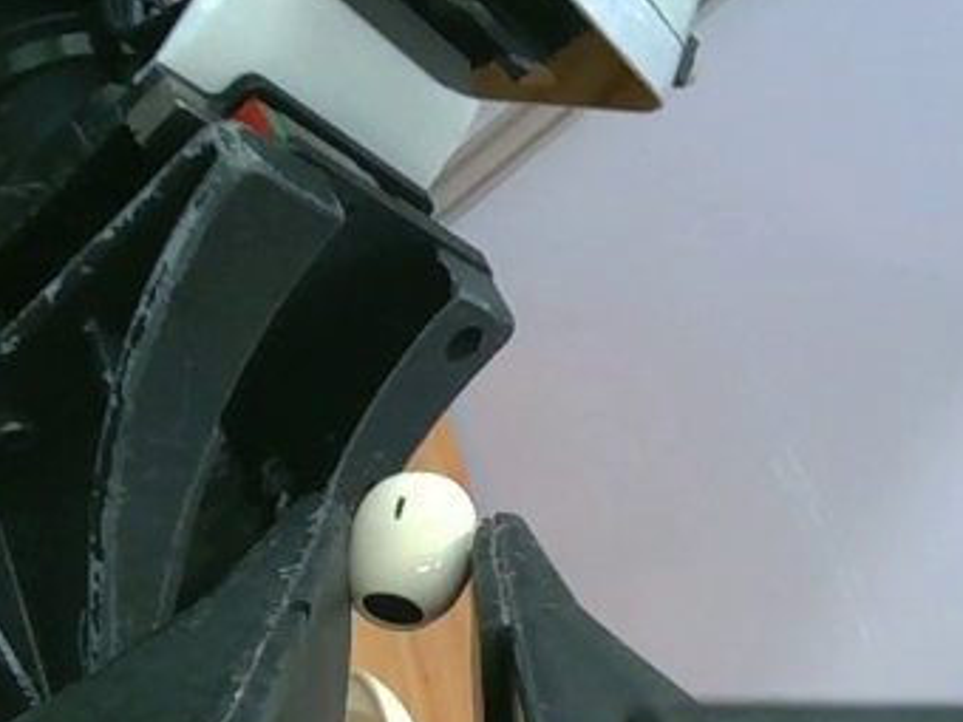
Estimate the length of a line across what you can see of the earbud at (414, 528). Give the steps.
True size: about 1.8 cm
Edges: (398, 628), (423, 474)
Size in pixels = sqrt((423 - 398)^2 + (628 - 474)^2) = 156 px
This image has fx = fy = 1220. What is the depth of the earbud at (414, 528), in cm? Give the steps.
Distance = focal length * true size / size in pixels = 1220 * 1.8 / 156 = 14.1 cm
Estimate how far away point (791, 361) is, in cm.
74.1
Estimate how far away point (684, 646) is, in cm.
74.9
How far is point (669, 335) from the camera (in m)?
0.807
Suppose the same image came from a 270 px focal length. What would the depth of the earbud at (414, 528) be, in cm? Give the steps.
Distance = focal length * true size / size in pixels = 270 * 1.8 / 156 = 3.1 cm
